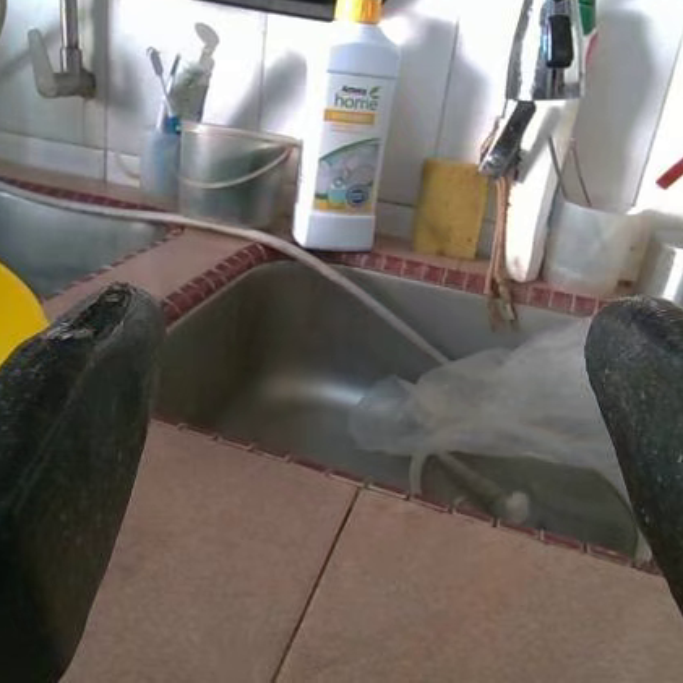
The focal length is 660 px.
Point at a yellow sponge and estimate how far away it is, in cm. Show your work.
Position in the image: (455, 192)
Opposite edges: (443, 254), (458, 161)
Apparent span = sqrt((458 - 443)**2 + (254 - 161)**2) = 94 px
Physical span ~ 8.9 cm
Distance from the camera = focal length * physical span / apparent span = 660 * 8.9 / 94 = 62.5 cm
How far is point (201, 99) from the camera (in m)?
0.66
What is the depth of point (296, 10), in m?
0.63
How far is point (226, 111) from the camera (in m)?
0.70
